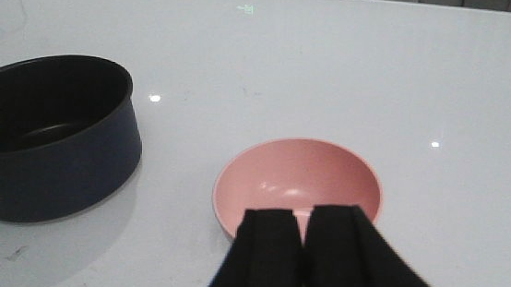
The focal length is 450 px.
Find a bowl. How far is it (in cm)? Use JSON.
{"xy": [296, 174], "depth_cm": 40.5}
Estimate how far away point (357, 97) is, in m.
0.580
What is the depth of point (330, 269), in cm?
8.4
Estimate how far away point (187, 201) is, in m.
0.428
